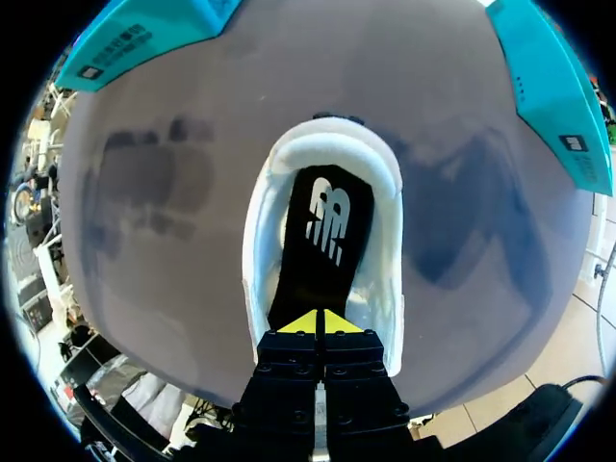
Euclidean distance the point at (229, 192) to the point at (185, 180) (centimeters) = 5.8
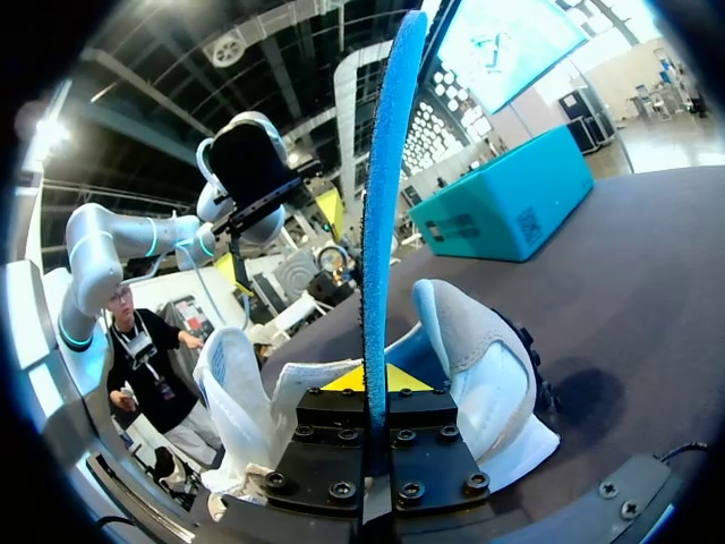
Euclidean distance the point at (561, 167) to the point at (506, 134) (centimeters) = 608.6
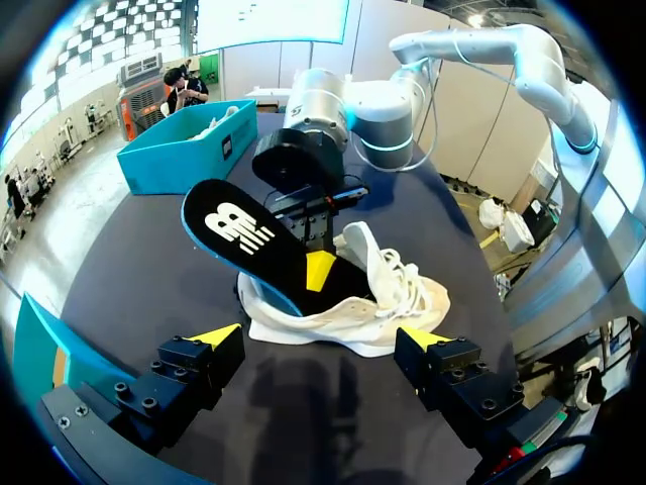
Euclidean distance the point at (207, 258) to the point at (395, 183) (centimeters) = 48.7
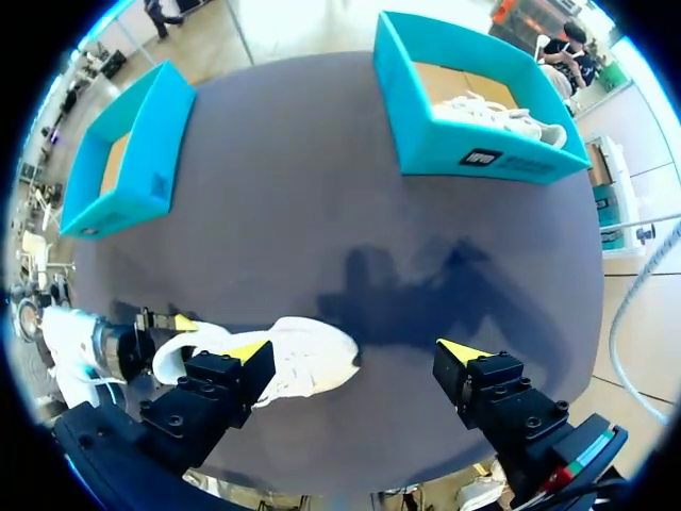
Euclidean distance the point at (276, 166) to the point at (347, 237) (centimeters) = 16.0
